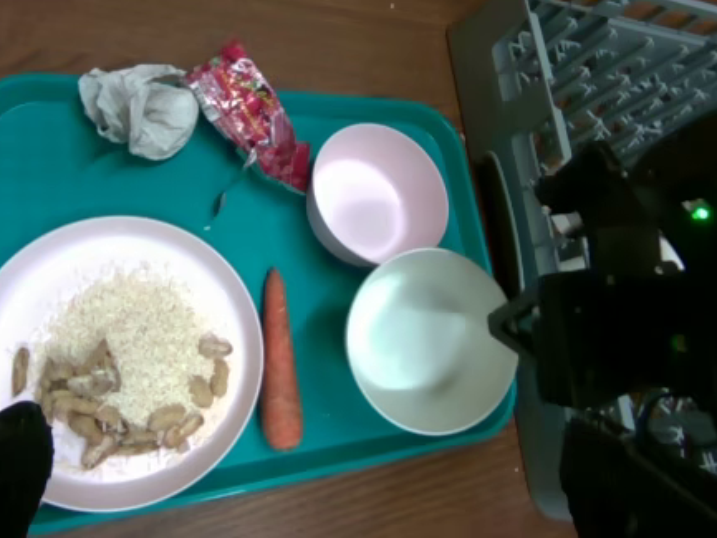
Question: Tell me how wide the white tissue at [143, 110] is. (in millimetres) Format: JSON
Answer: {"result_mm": 75}

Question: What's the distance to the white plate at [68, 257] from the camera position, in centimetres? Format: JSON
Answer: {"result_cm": 35.8}

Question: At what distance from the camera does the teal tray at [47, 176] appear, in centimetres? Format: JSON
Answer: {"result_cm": 38.1}

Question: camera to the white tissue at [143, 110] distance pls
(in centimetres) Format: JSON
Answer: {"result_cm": 36.7}

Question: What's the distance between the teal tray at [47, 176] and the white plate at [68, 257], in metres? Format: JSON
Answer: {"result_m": 0.067}

